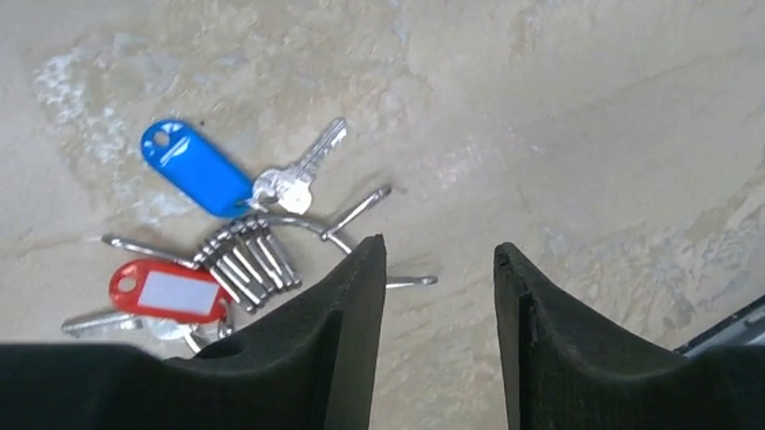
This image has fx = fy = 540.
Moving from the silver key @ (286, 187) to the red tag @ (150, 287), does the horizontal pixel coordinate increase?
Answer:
no
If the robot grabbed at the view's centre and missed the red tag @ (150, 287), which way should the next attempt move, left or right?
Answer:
left
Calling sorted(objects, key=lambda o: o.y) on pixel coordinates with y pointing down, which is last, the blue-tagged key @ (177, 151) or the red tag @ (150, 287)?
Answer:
the red tag
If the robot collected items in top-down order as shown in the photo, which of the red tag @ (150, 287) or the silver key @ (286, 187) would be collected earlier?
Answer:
the silver key
